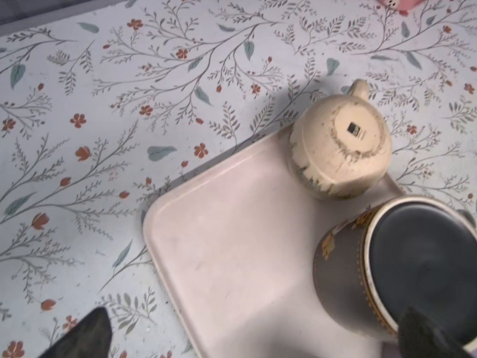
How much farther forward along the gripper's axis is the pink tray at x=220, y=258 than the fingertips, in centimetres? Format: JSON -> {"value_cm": 15.9}
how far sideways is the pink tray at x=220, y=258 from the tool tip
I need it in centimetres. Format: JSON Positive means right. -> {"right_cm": -3.3}
